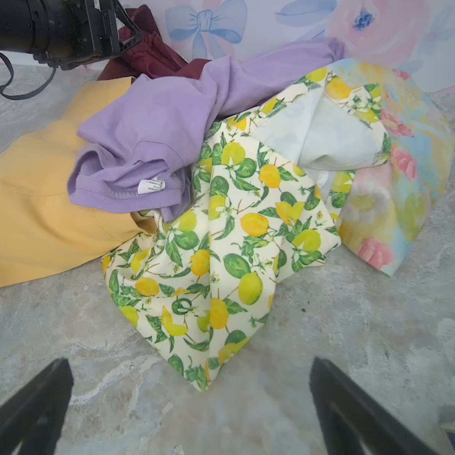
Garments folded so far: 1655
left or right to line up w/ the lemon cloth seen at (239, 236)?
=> Right, judging by the image.
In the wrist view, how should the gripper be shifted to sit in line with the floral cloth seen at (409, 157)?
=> Move the gripper 24.4 centimetres right and 2.5 centimetres up.
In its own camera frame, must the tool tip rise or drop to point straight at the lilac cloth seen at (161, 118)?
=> Head up to aim at the lilac cloth seen at (161, 118).
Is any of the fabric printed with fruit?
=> Yes, one piece has a lemon print.
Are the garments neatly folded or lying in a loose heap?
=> They are lying in a loose, crumpled heap.
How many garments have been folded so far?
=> 1655 garments
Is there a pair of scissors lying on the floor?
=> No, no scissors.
